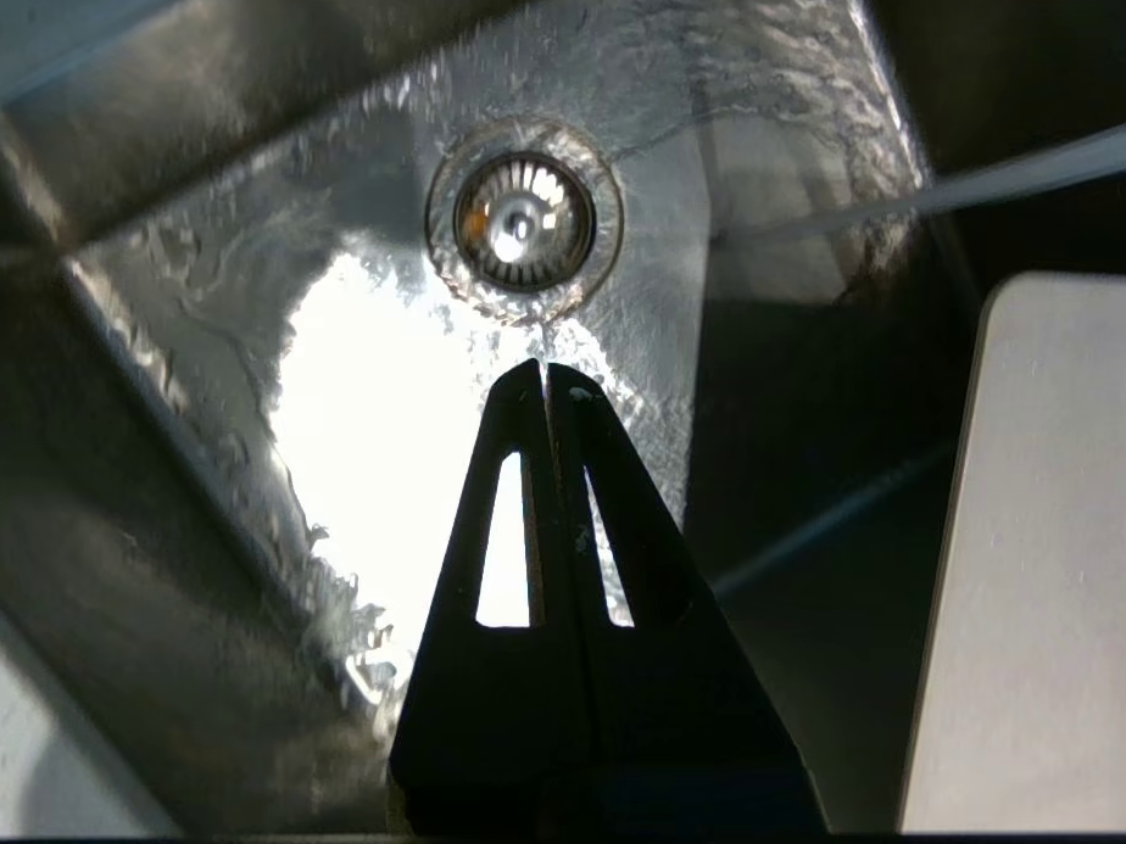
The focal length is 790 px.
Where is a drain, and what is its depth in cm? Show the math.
Pixel: (525, 200)
Edges: (524, 121), (524, 320)
Span in the image = 320 − 121 = 199 px
Physical span ≈ 10.9 cm
Distance from the camera = focal length × physical span ÷ span in the image = 790 × 10.9 ÷ 199 = 43.3 cm
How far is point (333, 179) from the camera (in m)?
0.416
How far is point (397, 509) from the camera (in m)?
0.455
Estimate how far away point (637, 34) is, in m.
0.432
